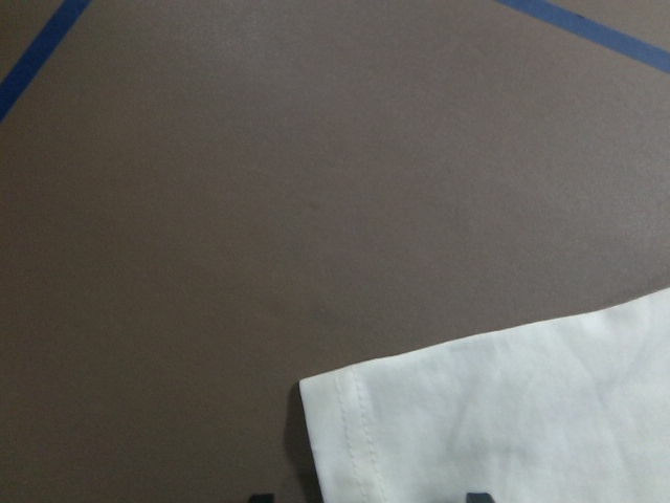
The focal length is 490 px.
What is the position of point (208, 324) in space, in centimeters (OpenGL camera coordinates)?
(-4.3, -2.4, -16.5)

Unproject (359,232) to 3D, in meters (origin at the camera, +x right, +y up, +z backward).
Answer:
(0.009, 0.008, -0.175)

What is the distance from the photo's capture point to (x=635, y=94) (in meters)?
0.193

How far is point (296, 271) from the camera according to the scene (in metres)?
0.171

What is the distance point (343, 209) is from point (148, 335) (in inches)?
3.17

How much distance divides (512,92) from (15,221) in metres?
0.192

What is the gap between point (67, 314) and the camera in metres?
0.165

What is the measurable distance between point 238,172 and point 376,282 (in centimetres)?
6.5

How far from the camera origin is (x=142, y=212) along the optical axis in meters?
0.175

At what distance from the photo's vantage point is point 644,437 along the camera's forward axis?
0.159 m

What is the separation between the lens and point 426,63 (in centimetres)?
19.4

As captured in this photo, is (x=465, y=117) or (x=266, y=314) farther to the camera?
(x=465, y=117)

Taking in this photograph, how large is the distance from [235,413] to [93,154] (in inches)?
4.23

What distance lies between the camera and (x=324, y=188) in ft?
0.588

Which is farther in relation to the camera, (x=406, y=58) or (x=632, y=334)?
(x=406, y=58)

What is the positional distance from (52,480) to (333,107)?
0.159 meters

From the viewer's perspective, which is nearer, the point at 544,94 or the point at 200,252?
the point at 200,252

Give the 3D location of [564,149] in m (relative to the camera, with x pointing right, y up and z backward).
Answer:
(0.088, 0.040, -0.186)

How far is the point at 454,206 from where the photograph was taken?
17.9cm

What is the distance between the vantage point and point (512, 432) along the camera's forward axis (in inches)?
6.23

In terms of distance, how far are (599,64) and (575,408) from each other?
13.5 centimetres
